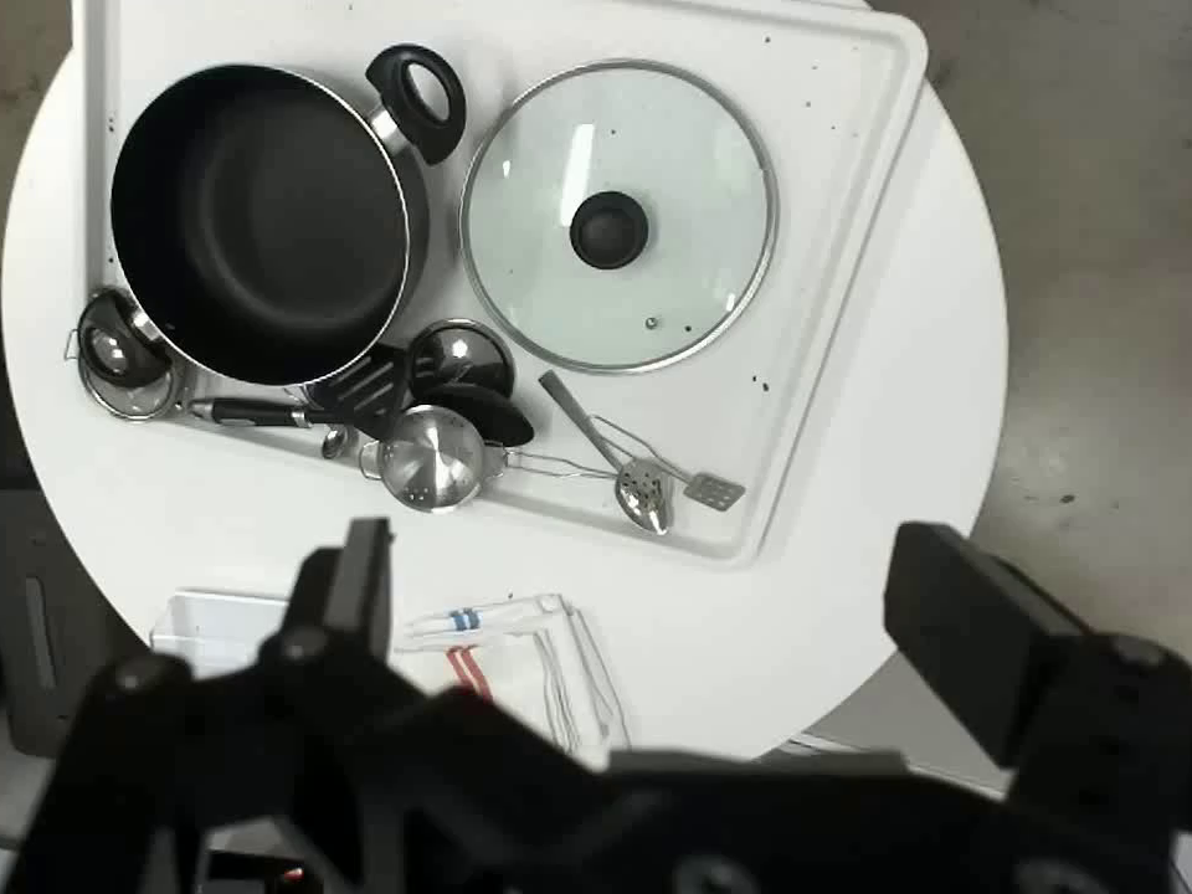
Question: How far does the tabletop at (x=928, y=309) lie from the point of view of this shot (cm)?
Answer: 70.6 centimetres.

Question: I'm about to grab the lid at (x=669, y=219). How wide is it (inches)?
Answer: 9.7 inches.

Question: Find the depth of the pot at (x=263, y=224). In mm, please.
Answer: 805 millimetres.

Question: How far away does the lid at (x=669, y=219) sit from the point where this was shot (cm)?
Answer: 72.0 centimetres.

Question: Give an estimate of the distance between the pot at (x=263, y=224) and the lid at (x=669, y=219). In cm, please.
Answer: 35.0 centimetres.

